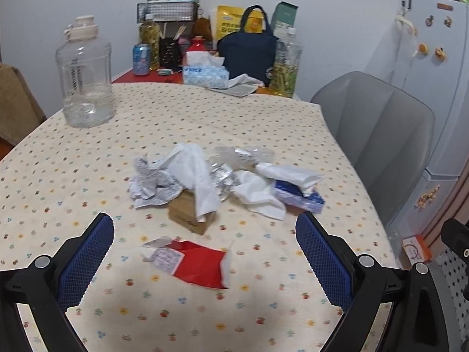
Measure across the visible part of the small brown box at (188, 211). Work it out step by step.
True span ≈ 5.0 cm
Opposite edges: (173, 199), (207, 228)
Span in pixels = √((207 − 173)² + (228 − 199)²) = 45 px
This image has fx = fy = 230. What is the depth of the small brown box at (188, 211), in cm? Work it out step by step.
Distance = focal length × true span / span in pixels = 230 × 5.0 / 45 = 25.6 cm
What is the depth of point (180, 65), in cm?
93.7
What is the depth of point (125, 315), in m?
0.158
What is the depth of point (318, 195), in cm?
27.4
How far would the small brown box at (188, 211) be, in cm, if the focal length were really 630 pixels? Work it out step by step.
Distance = focal length × true span / span in pixels = 630 × 5.0 / 45 = 70.0 cm
